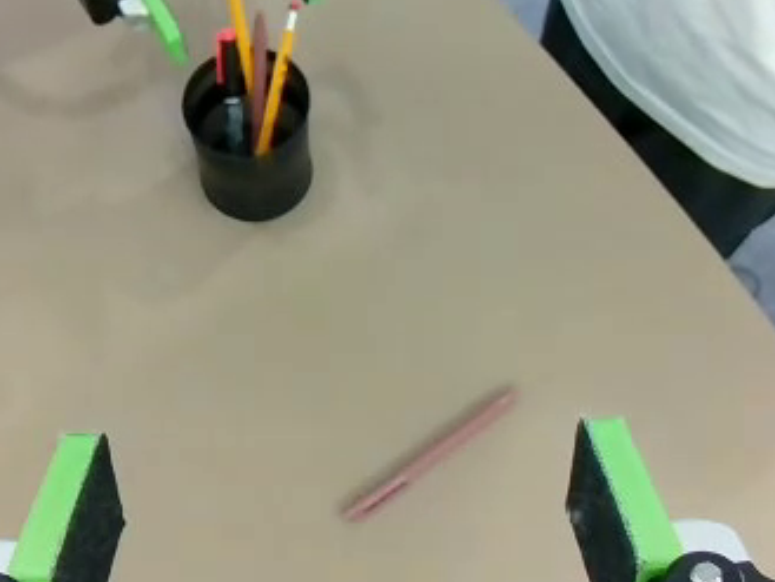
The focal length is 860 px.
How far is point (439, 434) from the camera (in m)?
0.545
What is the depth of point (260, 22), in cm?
63.2
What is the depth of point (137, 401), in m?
0.553
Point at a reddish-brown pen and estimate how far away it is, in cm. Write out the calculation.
Pixel: (425, 455)
Opposite edges: (347, 517), (516, 389)
Size in pixels = sqrt((516 - 347)**2 + (517 - 389)**2) = 212 px
Real size ~ 13.9 cm
Depth = focal length * real size / size in pixels = 860 * 13.9 / 212 = 56.4 cm
